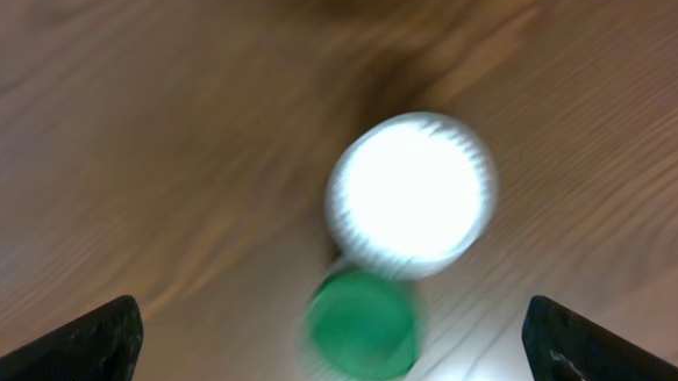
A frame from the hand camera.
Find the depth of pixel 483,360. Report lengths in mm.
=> about 286mm
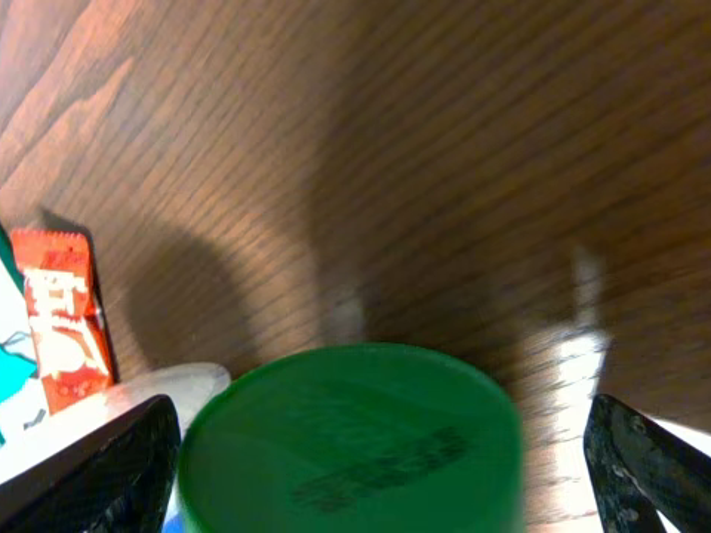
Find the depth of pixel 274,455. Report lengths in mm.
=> about 89mm
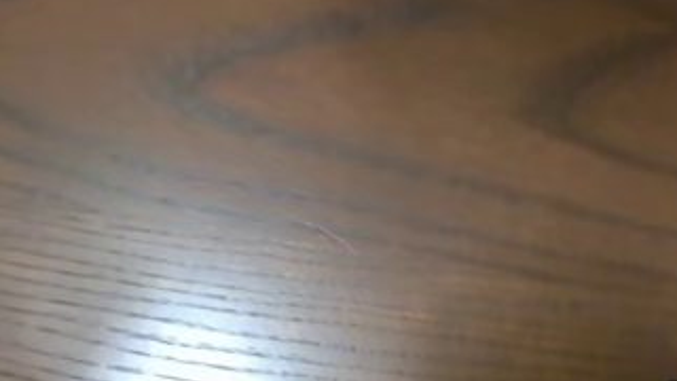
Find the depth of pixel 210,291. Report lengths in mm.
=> about 267mm
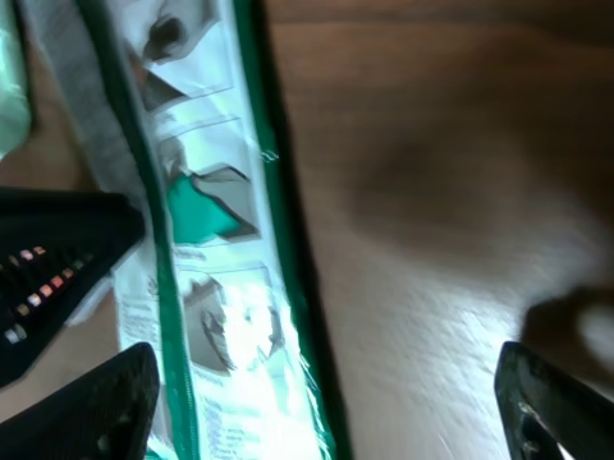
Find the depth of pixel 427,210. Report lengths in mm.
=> about 106mm
